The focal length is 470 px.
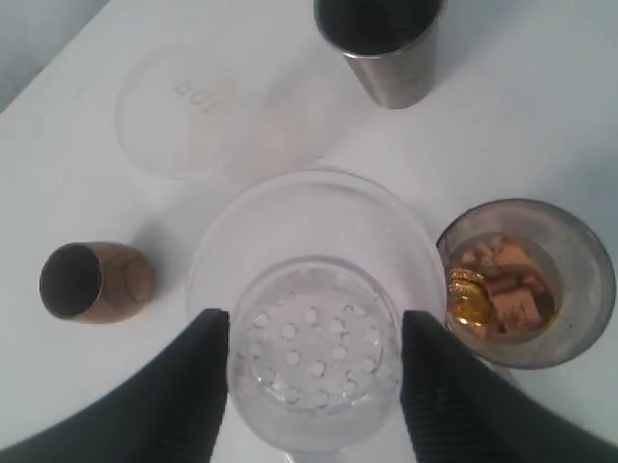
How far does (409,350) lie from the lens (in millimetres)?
109

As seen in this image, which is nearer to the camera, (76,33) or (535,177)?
(535,177)

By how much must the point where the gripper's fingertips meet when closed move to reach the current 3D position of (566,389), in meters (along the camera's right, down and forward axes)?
(0.189, 0.100, 0.234)

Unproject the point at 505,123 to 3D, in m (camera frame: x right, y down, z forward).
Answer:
(0.168, -0.074, 0.408)

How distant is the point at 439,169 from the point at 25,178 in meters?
0.471

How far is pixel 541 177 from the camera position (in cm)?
39.0

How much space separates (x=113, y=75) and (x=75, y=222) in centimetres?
17.4

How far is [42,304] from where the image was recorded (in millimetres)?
518

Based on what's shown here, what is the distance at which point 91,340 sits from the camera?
487 millimetres

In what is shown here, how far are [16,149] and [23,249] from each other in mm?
126

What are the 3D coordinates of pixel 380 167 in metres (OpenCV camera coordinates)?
(0.066, -0.039, 0.432)

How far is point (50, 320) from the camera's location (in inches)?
20.04

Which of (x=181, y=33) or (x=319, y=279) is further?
(x=181, y=33)

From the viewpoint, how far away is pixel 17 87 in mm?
608

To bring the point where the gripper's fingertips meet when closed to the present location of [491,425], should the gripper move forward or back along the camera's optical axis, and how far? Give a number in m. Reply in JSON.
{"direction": "back", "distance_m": 0.050}

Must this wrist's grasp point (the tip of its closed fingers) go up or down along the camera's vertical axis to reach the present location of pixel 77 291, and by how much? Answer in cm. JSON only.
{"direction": "down", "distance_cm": 4.2}

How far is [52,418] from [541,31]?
0.589m

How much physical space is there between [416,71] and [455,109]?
0.257 feet

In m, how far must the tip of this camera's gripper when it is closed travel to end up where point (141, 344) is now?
0.398

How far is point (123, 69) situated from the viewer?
553 mm

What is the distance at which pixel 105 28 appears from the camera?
576 mm

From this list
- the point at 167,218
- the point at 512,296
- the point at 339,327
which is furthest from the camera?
the point at 167,218

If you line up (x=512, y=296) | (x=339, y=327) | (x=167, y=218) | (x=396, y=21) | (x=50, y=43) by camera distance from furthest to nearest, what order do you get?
(x=50, y=43) > (x=167, y=218) > (x=396, y=21) > (x=512, y=296) > (x=339, y=327)

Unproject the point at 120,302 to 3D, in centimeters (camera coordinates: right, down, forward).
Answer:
(-16.3, 8.0, 41.5)

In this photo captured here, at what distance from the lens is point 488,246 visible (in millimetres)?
343

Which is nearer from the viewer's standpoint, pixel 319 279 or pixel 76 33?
pixel 319 279

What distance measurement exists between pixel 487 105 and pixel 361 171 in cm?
12.1
